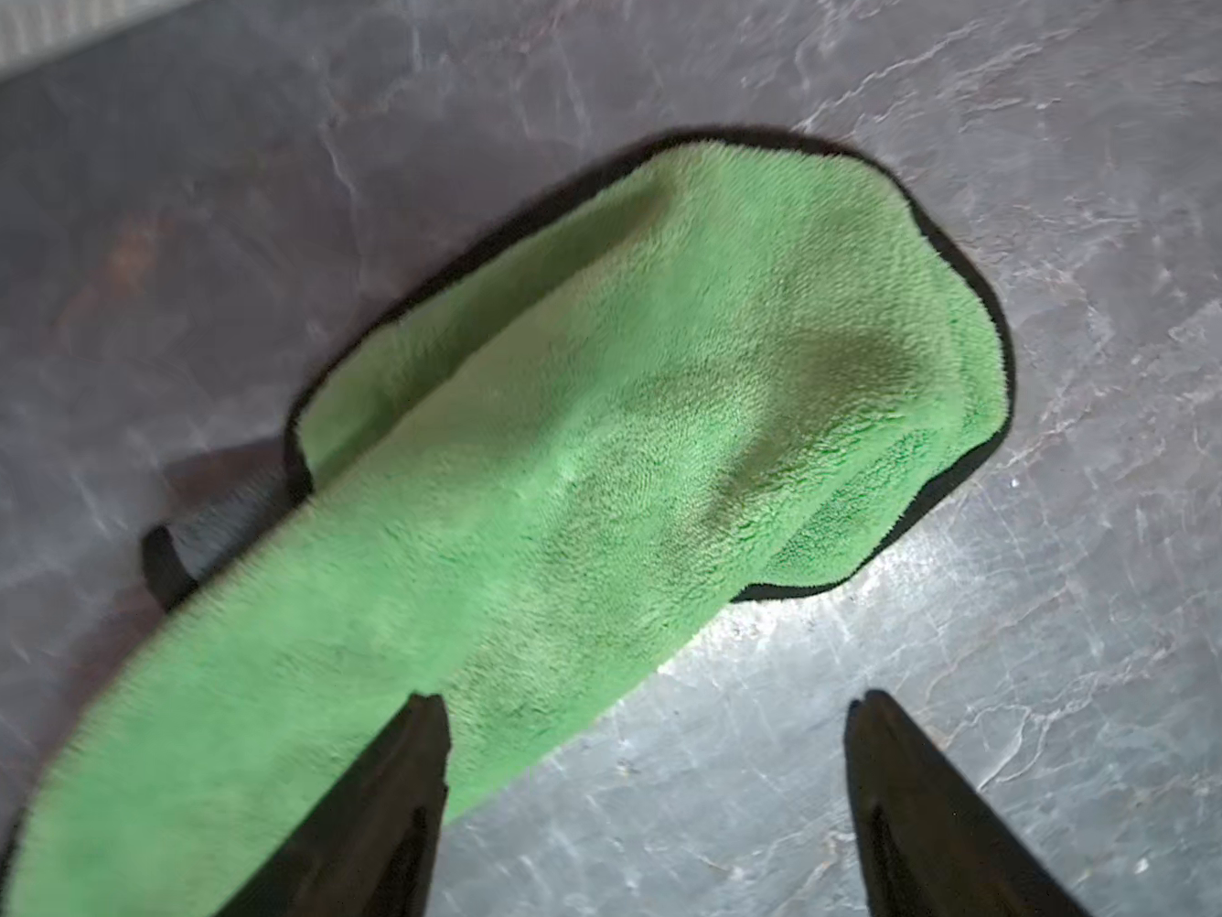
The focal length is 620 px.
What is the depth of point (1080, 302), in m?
0.201
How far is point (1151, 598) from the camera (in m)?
0.214
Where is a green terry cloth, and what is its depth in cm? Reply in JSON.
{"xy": [669, 410], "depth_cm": 17.4}
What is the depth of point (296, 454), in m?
0.167
